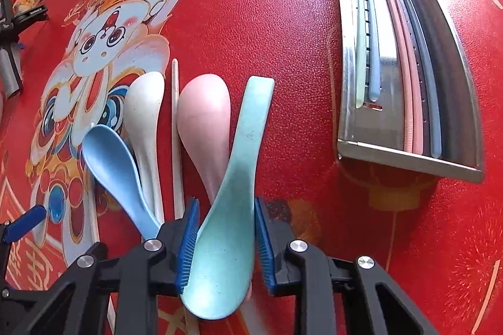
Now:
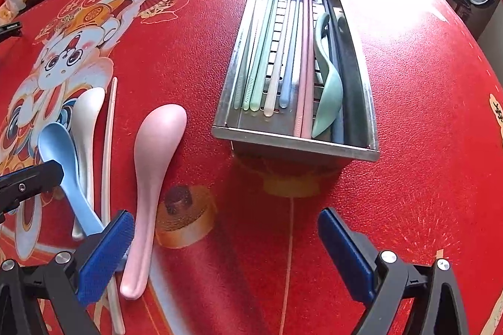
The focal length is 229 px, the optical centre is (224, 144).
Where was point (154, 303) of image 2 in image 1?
[239, 326]
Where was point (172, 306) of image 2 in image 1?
[260, 328]
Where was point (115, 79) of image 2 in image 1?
[175, 61]
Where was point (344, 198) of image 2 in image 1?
[438, 210]
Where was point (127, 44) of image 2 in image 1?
[182, 18]
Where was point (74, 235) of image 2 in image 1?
hidden
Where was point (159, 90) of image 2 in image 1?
[236, 75]
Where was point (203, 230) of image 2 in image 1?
hidden
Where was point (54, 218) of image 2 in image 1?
[111, 232]
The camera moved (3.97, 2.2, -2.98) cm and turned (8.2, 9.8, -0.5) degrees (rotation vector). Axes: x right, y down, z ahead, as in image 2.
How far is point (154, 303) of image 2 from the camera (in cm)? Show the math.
Match in image 1: (239, 326)
Lens distortion: too large to triangulate
Depth by eye: about 12.4 cm
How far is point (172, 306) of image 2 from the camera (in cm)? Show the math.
Match in image 1: (260, 328)
Lens distortion: too large to triangulate
Depth by eye: about 12.3 cm
